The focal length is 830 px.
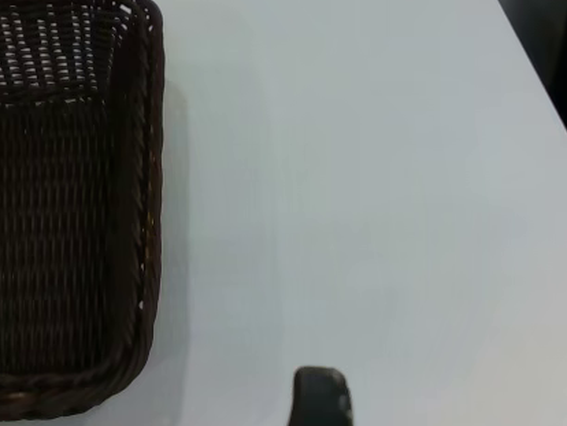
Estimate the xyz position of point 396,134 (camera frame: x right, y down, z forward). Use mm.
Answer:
(82, -57, 610)

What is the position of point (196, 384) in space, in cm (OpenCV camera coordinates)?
(-5.3, 10.5, 50.8)

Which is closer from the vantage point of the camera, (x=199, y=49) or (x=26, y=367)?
(x=26, y=367)

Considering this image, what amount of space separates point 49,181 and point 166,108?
0.351 feet

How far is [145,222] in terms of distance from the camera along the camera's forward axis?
459 mm

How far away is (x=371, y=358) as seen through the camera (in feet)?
1.691

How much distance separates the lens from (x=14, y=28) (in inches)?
23.12

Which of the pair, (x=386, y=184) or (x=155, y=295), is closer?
(x=155, y=295)

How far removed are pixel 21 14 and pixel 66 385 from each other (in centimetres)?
29.4

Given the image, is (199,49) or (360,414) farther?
(199,49)

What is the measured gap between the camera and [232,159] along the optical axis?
1.974 feet

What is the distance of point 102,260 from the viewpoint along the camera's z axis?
1.788ft

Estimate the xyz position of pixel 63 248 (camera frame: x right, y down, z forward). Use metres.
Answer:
(-0.147, 0.024, 0.551)

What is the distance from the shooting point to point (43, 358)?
1.659ft

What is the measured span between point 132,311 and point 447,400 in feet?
0.644

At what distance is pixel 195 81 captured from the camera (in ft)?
2.117

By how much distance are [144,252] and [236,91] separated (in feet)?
0.737

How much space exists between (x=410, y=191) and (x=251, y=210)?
4.35 inches

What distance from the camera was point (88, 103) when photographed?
621 mm

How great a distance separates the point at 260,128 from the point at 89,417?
0.242 meters

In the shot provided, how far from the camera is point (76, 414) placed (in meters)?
0.497
